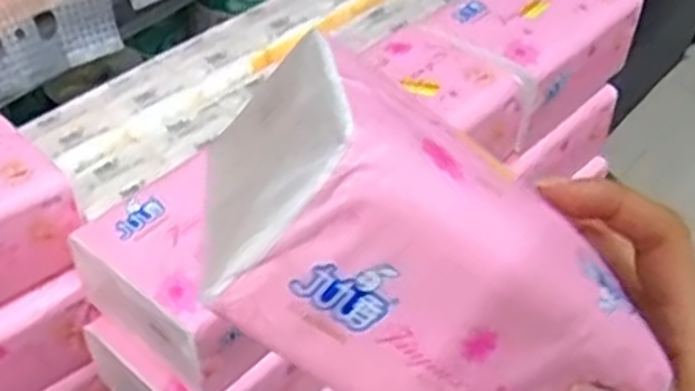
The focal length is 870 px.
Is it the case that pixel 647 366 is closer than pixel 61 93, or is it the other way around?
pixel 647 366

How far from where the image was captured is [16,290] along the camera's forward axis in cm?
42.5

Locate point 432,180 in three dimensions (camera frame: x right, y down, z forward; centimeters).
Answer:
(2.0, -0.3, 20.4)

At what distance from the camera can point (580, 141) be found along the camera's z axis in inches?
22.49

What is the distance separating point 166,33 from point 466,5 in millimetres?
527

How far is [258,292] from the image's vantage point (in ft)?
0.650

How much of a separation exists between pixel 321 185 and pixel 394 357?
0.050 metres

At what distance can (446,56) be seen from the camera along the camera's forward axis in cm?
48.7

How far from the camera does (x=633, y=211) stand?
269 mm

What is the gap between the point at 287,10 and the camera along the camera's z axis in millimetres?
575

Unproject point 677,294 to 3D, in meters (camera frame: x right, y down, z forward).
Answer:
(0.103, 0.031, 0.270)

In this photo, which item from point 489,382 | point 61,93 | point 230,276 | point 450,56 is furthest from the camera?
point 61,93

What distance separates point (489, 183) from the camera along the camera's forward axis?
223 mm

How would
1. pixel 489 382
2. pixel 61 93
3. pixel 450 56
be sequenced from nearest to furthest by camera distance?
1. pixel 489 382
2. pixel 450 56
3. pixel 61 93

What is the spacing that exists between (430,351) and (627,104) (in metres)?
2.344

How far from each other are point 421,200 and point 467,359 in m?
0.045

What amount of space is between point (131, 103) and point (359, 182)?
351 mm

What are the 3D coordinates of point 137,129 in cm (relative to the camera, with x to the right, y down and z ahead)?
(-12.0, -3.7, 50.0)

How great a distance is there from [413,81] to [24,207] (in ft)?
0.680

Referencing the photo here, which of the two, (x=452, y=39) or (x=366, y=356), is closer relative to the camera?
(x=366, y=356)

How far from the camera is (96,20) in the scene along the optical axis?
2.112ft

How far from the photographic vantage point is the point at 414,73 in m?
0.476
